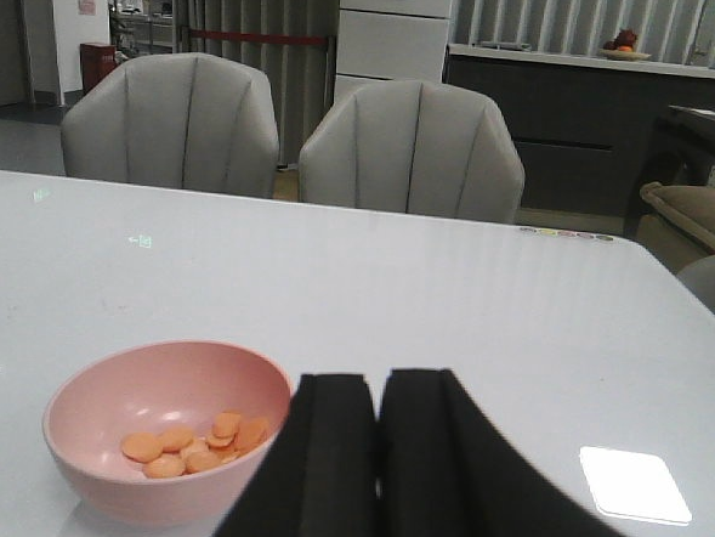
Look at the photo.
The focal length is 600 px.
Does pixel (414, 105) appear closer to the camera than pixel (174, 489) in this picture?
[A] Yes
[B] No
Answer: [B]
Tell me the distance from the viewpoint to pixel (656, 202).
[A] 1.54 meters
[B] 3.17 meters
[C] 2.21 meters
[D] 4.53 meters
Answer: [A]
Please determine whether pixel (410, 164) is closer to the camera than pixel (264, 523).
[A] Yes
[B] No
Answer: [B]
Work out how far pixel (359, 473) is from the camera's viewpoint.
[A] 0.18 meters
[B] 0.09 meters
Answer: [B]
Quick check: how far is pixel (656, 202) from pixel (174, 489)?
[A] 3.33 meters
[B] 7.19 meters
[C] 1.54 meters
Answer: [C]
